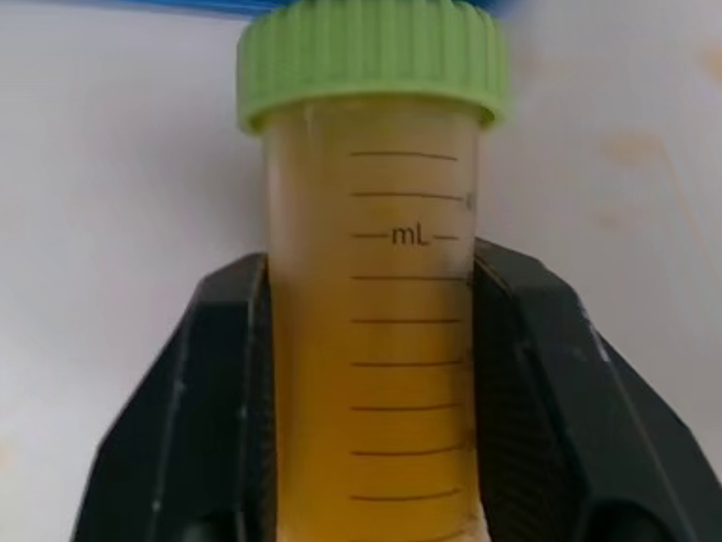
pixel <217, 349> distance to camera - 7.3 centimeters
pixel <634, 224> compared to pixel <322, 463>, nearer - pixel <322, 463>
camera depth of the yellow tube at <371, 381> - 8.6 centimeters
